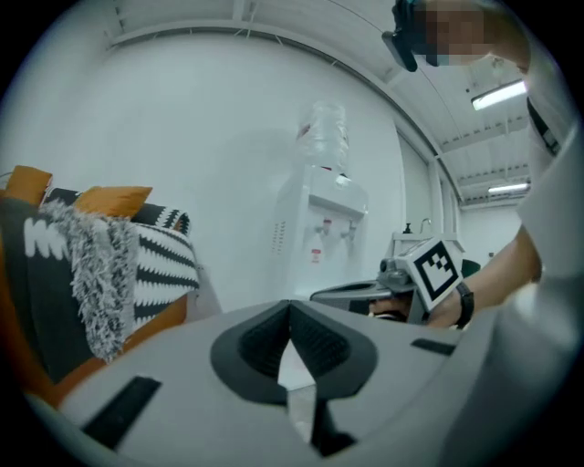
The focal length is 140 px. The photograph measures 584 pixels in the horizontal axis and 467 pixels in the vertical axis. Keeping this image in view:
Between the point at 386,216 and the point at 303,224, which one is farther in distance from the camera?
the point at 386,216

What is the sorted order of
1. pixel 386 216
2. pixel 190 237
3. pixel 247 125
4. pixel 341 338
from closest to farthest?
pixel 341 338
pixel 190 237
pixel 247 125
pixel 386 216

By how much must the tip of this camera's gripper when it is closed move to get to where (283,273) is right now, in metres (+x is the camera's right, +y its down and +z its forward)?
(-0.033, 0.066, 0.292)

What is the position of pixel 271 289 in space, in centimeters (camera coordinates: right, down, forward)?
(-7.8, 21.5, 50.0)

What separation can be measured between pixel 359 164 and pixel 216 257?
109.5 cm

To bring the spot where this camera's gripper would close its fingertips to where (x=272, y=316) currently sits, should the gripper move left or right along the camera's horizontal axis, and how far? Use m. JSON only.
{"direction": "left", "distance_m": 0.021}

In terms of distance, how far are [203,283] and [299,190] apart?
57.8cm

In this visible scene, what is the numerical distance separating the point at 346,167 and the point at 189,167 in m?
0.722

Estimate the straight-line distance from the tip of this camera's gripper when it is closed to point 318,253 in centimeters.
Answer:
33.7

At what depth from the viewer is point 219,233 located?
58.6 cm

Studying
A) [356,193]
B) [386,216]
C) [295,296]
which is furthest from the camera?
[386,216]

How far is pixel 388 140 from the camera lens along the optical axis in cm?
109.1

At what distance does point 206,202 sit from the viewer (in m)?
0.570

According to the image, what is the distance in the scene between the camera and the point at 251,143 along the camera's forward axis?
0.645 metres

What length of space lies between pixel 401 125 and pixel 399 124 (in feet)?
0.193

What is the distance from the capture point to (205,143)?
1.856 ft

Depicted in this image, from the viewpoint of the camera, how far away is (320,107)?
495 millimetres

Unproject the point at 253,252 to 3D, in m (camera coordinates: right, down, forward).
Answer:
(-0.183, 0.090, 0.635)

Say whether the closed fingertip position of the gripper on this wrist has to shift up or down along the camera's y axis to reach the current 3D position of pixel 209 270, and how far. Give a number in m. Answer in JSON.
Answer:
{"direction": "down", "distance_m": 0.117}

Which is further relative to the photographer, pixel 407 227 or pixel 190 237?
pixel 407 227

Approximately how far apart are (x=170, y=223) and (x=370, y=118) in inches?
70.53

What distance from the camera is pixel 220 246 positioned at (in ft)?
1.923

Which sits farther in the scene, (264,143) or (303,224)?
(264,143)

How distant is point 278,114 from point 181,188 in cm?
71.2

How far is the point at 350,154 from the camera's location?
2.856 ft

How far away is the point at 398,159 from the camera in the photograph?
1.132m

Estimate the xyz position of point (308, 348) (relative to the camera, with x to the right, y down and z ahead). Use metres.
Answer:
(0.012, 0.081, 0.079)
